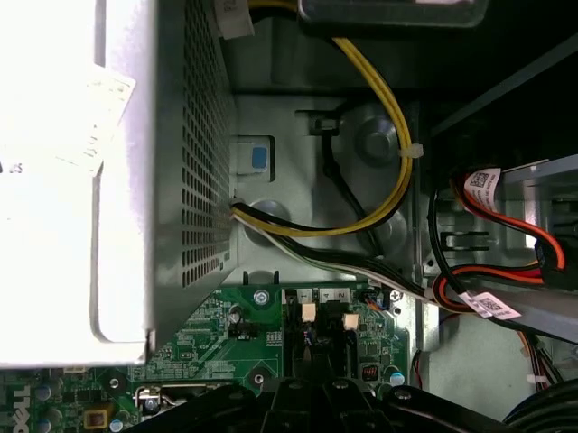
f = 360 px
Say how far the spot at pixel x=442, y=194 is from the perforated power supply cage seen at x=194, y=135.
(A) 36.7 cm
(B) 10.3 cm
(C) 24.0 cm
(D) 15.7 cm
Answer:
(D)
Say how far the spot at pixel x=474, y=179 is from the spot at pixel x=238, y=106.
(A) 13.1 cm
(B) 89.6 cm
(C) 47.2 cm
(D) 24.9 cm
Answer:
(A)
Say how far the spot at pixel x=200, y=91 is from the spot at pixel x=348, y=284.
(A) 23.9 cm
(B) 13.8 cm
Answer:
(B)
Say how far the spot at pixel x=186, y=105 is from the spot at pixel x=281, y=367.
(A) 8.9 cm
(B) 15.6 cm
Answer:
(B)
